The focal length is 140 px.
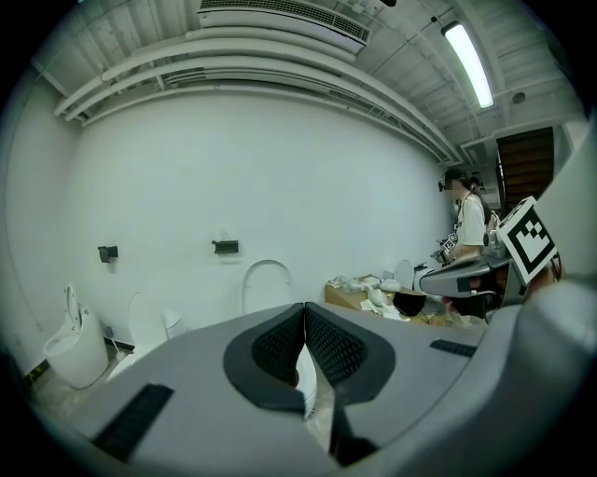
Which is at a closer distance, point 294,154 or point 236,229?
point 236,229

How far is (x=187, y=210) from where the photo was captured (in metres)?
0.851

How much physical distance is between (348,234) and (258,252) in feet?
2.669

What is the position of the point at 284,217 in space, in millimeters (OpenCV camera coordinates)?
(-124, -149, 1081)

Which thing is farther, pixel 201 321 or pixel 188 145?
pixel 201 321

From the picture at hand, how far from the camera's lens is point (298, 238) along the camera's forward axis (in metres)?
1.126

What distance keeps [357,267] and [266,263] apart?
3.015 ft

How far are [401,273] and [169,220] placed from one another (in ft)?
6.950

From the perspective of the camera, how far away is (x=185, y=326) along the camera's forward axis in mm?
861

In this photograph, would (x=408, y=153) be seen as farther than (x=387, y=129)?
Yes

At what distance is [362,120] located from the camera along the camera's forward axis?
1.293 m

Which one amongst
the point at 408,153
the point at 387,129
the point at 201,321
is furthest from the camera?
the point at 408,153

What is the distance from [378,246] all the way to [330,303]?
2.637 feet

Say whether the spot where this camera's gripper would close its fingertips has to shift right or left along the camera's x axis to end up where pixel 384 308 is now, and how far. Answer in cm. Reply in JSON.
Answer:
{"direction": "right", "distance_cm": 53.2}

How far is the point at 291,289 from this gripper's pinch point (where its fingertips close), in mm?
889

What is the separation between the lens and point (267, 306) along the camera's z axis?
0.876m

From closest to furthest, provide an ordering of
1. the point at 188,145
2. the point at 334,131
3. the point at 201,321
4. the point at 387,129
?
the point at 188,145
the point at 201,321
the point at 334,131
the point at 387,129

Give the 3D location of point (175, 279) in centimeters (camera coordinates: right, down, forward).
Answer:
(-93.9, 32.2, 84.0)

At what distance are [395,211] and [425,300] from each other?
107.6 centimetres

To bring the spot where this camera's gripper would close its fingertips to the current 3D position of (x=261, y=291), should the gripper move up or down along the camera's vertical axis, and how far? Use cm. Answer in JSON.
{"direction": "down", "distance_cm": 30.8}

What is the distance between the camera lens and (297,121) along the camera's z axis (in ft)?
3.475

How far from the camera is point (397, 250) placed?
1541 millimetres

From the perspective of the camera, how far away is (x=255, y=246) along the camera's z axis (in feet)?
3.366

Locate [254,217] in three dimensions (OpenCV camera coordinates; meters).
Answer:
(-0.339, -0.142, 1.011)

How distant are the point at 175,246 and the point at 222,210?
0.448 metres

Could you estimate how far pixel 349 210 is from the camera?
1268mm

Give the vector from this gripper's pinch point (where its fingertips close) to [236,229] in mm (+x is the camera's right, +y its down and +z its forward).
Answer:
(-471, -104, 865)
